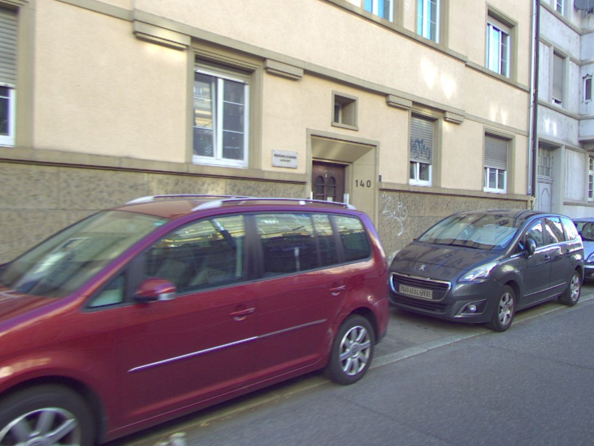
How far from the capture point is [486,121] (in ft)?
44.0

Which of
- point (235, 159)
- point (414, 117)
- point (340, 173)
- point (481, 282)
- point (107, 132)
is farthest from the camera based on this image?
point (414, 117)

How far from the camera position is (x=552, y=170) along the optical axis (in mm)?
17469

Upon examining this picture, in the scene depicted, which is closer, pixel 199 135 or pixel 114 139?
pixel 114 139

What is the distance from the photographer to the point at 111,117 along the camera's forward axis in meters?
6.64

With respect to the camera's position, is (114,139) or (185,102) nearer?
(114,139)

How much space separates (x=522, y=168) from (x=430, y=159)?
193 inches

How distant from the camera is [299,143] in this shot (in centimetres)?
884

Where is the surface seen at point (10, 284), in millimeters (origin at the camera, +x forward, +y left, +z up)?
(3066, 1868, -386)

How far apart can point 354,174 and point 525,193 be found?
7.60 m

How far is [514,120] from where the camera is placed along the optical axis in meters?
14.5

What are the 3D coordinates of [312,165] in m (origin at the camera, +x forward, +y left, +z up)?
(9.45, -0.31, 1.12)

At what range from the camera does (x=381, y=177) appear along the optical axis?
1043 centimetres

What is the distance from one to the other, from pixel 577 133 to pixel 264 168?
1537 cm

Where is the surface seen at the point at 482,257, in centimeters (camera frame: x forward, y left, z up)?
(627, -251, -44)

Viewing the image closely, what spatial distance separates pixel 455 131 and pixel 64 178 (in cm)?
974

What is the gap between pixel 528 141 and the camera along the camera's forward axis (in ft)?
50.0

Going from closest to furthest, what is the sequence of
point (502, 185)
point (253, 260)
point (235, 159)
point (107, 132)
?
point (253, 260) → point (107, 132) → point (235, 159) → point (502, 185)

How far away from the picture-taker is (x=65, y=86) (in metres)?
6.24

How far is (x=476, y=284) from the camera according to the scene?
5.97m

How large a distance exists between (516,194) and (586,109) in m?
6.79

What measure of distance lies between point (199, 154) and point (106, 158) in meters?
1.67

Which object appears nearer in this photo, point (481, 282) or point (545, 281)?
point (481, 282)
